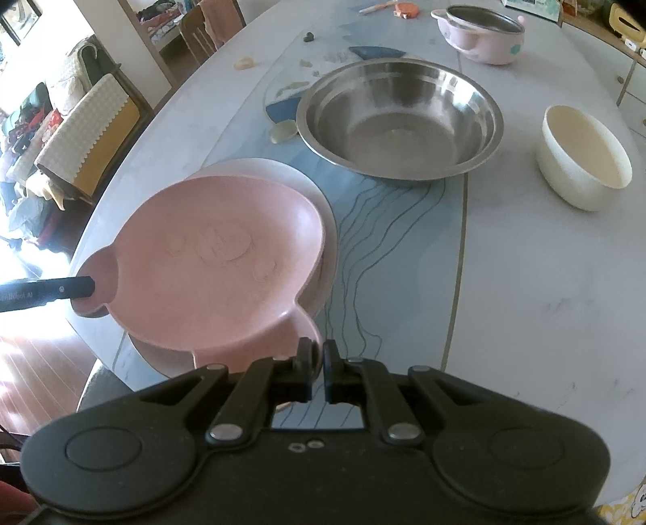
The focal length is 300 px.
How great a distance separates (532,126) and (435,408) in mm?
366

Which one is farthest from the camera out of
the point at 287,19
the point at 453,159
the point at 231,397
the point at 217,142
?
the point at 287,19

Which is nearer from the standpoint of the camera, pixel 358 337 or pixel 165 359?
pixel 165 359

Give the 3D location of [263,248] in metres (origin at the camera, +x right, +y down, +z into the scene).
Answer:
(-0.037, -0.018, 0.206)

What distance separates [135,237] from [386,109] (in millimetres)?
288

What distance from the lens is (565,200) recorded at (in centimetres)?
21.6

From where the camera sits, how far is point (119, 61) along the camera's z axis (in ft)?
4.180

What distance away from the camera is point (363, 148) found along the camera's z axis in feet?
0.935

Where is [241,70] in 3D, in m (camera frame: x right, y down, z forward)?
(-0.129, -0.351, 0.416)

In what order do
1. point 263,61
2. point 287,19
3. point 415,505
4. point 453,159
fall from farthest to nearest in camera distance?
1. point 287,19
2. point 263,61
3. point 453,159
4. point 415,505

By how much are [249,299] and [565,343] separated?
24.7cm

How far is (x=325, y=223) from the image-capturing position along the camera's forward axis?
19.8cm

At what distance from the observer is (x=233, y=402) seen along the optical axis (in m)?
0.068

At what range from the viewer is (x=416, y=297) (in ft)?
0.719

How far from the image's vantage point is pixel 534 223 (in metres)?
0.217

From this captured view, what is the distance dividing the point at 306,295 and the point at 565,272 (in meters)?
0.223

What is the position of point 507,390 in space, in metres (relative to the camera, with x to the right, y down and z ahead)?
(0.140, 0.085, 0.177)

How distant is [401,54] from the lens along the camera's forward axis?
1.150 feet

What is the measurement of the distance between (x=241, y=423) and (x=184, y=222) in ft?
0.657

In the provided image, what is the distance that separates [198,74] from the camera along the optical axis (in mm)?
452

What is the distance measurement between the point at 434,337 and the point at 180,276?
19.3 centimetres

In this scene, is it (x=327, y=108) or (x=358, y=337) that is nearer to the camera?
(x=358, y=337)
